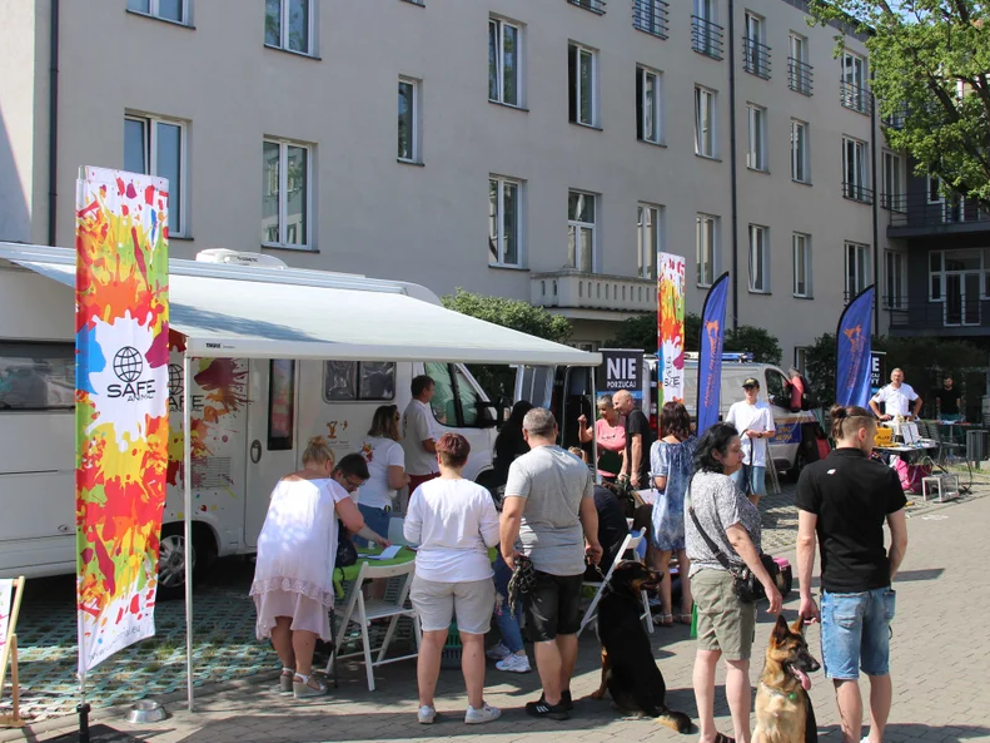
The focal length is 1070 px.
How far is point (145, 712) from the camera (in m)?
5.91
